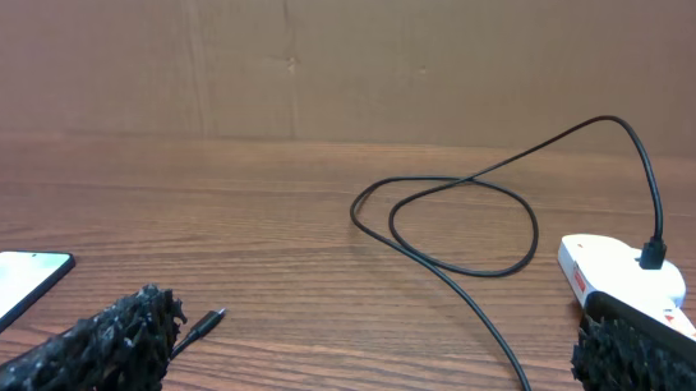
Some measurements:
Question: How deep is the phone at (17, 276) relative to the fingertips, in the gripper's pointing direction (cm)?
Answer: 20.7 cm

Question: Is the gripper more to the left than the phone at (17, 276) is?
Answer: No

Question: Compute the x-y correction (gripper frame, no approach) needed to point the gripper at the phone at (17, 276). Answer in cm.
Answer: Left 31.6 cm / down 16.8 cm

